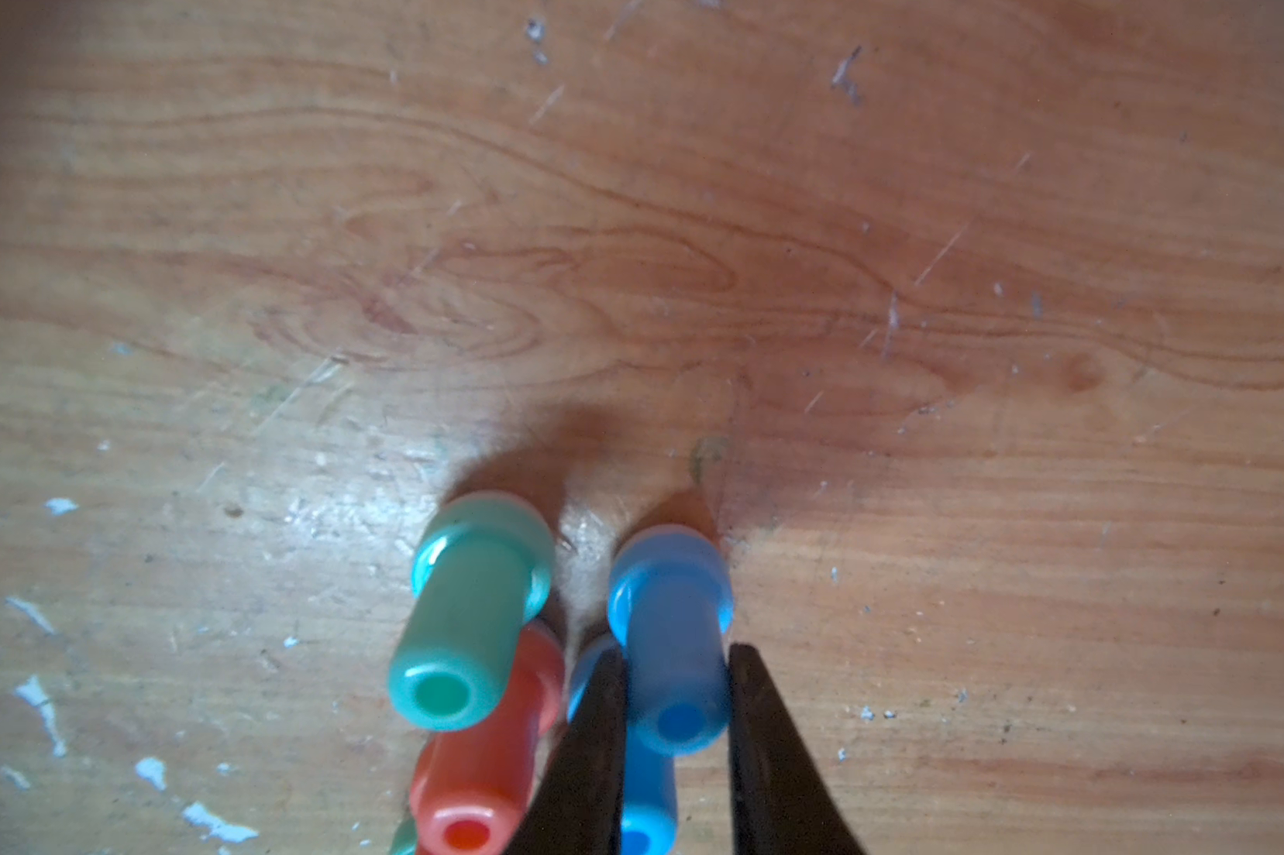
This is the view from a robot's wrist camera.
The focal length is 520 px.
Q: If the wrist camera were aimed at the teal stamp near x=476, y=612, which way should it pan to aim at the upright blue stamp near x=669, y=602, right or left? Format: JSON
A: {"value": "right"}
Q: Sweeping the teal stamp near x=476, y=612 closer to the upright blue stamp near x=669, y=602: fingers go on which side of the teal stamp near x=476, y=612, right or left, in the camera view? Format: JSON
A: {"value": "left"}
